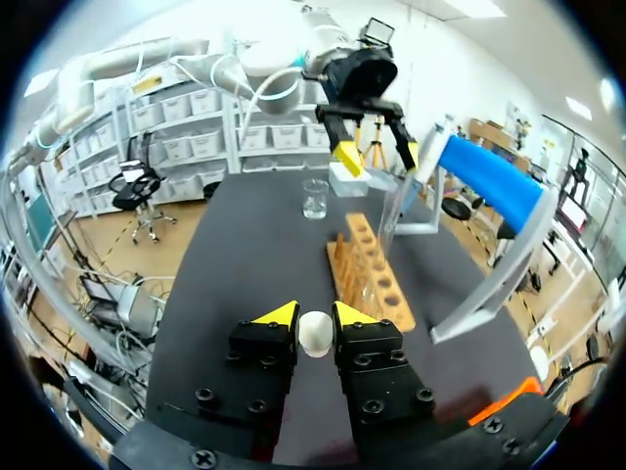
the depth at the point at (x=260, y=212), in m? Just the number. 0.543
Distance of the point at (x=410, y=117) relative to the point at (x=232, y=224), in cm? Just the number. 264.8
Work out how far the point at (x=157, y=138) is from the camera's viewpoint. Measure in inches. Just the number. 65.8
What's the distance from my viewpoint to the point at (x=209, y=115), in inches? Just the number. 58.4
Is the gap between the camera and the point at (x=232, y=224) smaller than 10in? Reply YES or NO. NO
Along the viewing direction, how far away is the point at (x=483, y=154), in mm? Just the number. 230
